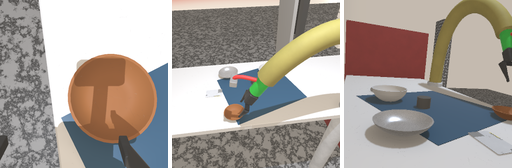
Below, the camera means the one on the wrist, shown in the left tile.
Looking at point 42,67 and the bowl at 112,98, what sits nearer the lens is the bowl at 112,98.
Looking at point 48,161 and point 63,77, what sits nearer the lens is point 63,77.
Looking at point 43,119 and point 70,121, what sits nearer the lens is point 70,121.
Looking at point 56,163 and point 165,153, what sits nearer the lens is point 165,153.
